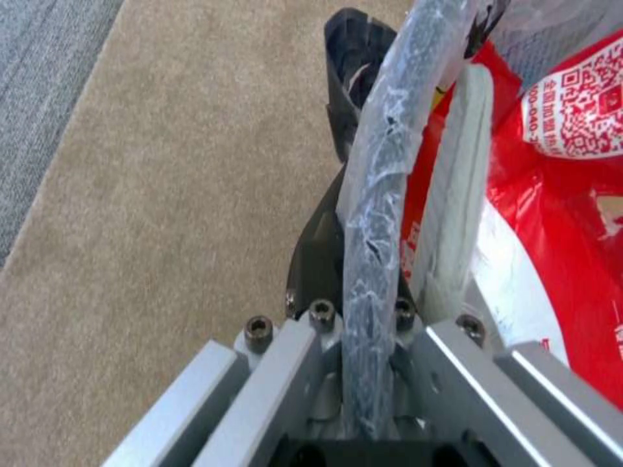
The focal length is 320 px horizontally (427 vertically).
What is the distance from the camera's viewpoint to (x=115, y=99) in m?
0.485

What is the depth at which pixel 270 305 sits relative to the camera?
400 mm

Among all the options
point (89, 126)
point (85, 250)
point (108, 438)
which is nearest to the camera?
point (108, 438)

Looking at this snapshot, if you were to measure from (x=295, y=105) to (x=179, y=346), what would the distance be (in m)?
0.329

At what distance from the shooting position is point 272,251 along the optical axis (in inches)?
16.69

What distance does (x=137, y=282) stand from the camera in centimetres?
38.7

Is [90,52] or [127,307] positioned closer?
[127,307]

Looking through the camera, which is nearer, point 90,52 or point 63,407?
point 63,407

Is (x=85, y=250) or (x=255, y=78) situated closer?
(x=85, y=250)

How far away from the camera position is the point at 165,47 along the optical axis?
527 mm

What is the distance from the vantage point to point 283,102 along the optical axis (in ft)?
1.709

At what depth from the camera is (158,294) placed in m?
0.385

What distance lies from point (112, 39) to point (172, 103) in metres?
0.150

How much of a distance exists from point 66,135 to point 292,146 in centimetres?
33.3

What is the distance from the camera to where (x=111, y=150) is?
17.91 inches

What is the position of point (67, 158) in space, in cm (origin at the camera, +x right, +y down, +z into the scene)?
(-34.6, -8.2, 44.3)

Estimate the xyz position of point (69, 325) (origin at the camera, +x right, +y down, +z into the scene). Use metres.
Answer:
(-0.281, 0.079, 0.363)

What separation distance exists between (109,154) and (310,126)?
0.301 meters

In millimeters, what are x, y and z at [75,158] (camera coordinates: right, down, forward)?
(-334, -82, 443)

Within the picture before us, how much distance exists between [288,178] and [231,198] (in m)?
0.088

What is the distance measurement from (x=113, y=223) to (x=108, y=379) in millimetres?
149

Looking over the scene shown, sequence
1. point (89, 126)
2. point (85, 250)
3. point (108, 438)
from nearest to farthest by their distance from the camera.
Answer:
point (108, 438) < point (85, 250) < point (89, 126)

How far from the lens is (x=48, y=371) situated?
34.6cm
